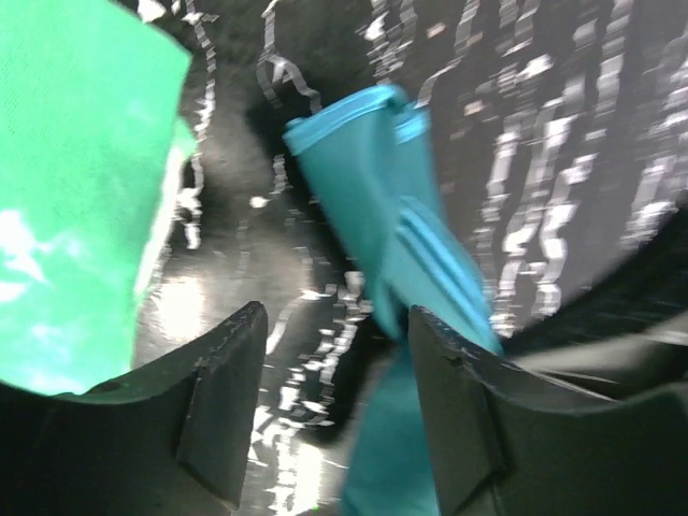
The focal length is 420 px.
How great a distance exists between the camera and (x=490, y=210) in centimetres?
27.0

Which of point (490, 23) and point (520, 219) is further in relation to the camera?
point (520, 219)

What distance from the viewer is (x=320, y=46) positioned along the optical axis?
0.609ft

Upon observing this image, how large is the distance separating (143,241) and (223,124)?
0.201 feet

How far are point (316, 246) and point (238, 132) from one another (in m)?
0.067

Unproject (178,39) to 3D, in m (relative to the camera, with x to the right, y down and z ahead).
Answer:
(-0.063, -0.085, 0.158)

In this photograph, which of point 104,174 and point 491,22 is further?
point 491,22

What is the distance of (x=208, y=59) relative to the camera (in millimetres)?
165

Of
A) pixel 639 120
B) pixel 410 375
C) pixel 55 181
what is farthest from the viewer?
pixel 639 120

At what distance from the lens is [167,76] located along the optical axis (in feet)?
0.449

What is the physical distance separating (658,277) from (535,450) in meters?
0.140

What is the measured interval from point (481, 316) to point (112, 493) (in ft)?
0.489

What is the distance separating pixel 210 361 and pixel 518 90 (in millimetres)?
243

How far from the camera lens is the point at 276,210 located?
0.649ft

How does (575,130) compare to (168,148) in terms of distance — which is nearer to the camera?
(168,148)

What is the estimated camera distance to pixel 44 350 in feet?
0.463

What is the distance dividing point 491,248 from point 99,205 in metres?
0.231

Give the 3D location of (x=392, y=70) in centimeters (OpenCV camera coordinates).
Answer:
(2.3, -9.5, 20.7)

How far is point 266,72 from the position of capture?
17.7 centimetres

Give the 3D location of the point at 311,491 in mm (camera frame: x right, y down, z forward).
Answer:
(-22, 146, 264)

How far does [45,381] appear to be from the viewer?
145 mm

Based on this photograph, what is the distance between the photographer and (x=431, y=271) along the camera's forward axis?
0.541 ft

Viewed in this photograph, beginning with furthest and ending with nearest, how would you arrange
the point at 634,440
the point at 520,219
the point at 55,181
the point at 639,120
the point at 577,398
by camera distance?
the point at 639,120 > the point at 520,219 > the point at 55,181 > the point at 577,398 > the point at 634,440
